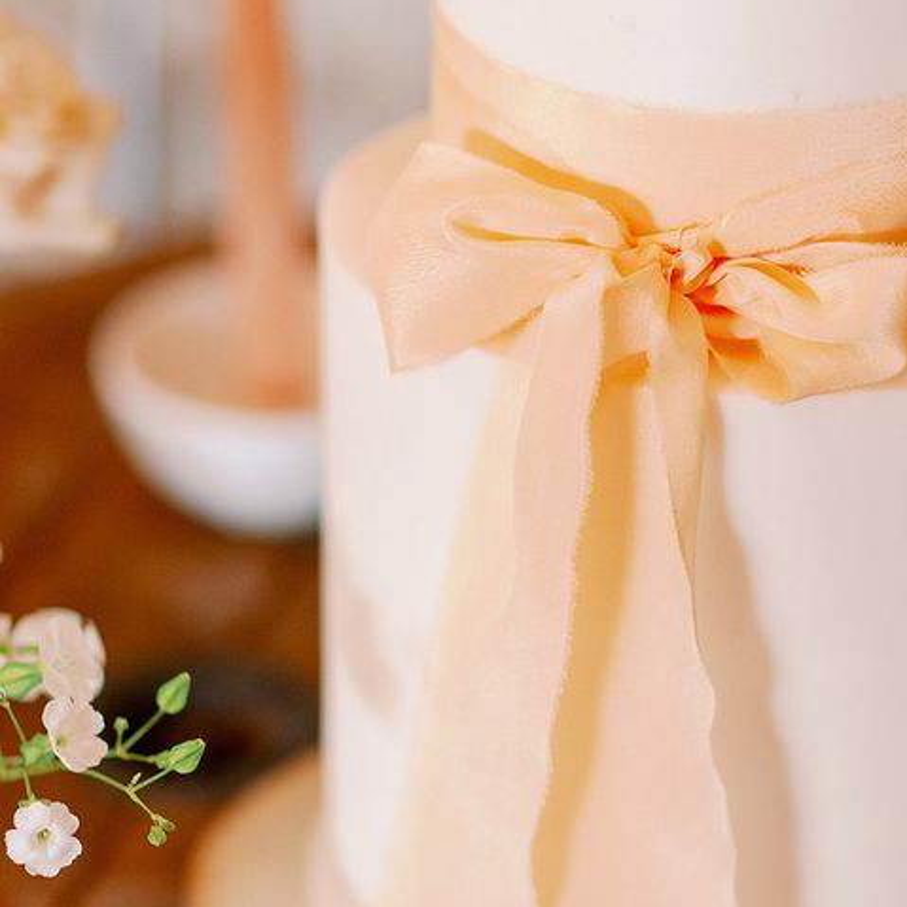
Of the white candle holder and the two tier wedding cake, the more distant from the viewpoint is the white candle holder.
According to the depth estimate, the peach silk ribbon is 88.7 cm from the camera.
